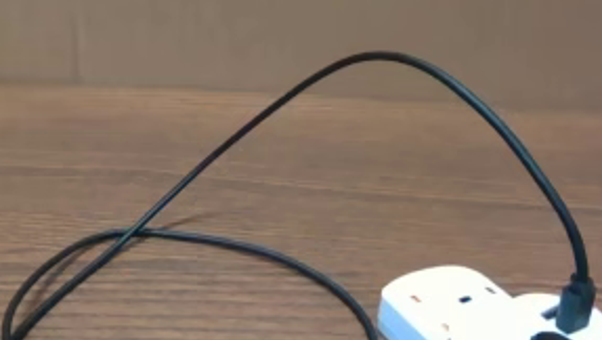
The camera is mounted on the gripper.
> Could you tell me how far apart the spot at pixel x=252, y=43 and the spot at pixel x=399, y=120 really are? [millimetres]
146mm.
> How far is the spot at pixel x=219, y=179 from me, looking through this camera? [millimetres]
493mm.
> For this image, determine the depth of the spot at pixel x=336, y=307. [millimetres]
387mm.
